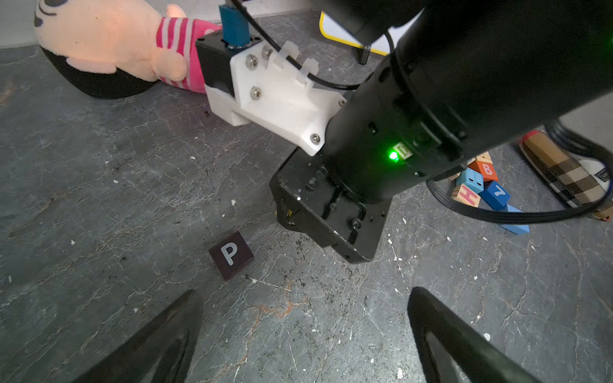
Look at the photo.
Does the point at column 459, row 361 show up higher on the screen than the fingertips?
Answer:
No.
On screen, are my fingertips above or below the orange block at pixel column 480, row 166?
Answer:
Below.
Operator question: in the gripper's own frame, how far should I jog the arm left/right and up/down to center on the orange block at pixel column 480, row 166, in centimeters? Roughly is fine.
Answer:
27 centimeters right / 4 centimeters down.
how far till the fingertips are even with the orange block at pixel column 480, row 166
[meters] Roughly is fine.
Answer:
Approximately 0.24 meters.
